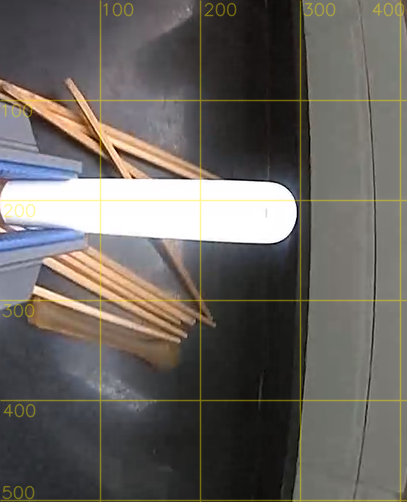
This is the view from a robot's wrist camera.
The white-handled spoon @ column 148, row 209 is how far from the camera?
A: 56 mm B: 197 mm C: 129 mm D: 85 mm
C
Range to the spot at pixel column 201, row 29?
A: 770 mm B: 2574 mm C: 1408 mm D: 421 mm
D
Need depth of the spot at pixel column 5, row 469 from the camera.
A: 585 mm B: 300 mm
B
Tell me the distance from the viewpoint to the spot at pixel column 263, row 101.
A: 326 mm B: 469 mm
B
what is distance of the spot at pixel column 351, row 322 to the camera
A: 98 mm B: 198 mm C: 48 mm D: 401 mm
D
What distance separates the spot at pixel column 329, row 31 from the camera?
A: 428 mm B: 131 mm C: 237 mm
A
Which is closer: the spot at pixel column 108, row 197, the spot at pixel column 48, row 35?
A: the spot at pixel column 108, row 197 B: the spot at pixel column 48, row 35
A
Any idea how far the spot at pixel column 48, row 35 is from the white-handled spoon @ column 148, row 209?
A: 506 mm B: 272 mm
B
